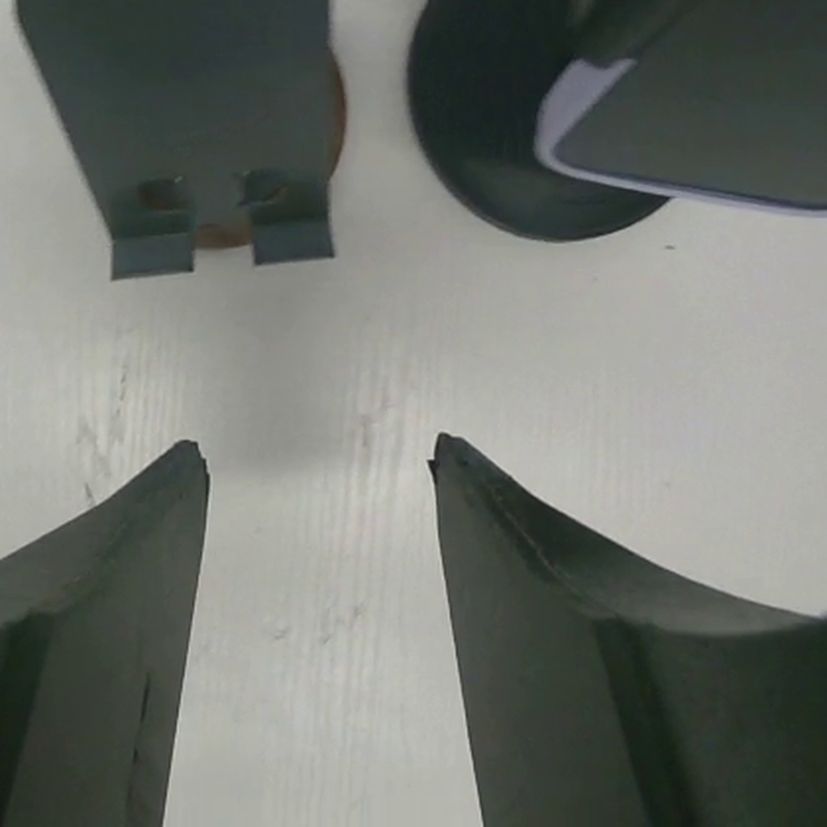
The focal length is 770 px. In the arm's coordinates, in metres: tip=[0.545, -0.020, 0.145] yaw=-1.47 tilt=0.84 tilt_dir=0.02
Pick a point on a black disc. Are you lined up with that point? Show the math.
Black disc: at (492, 46)
Spot straight below the gripper: (292, 400)
Offset right in the picture ≈ 0.067 m
Offset up in the picture ≈ 0.121 m
Picture right, in the arm's axes = (cos(yaw), sin(yaw)) = (cos(-1.47), sin(-1.47)) = (0.101, -0.995)
Picture up, in the arm's axes = (-sin(yaw), cos(yaw)) = (0.995, 0.101)
Move = offset right × picture right + offset up × picture up = 0.067 × (0.101, -0.995) + 0.121 × (0.995, 0.101) = (0.127, -0.054) m
Target = tip + move = (0.545, -0.020) + (0.127, -0.054) = (0.672, -0.074) m
Length of the move = √(0.127² + (-0.054)²) = 0.138 m
Lined up (within 0.02 m)? 0.138 ≥ 0.02, so no
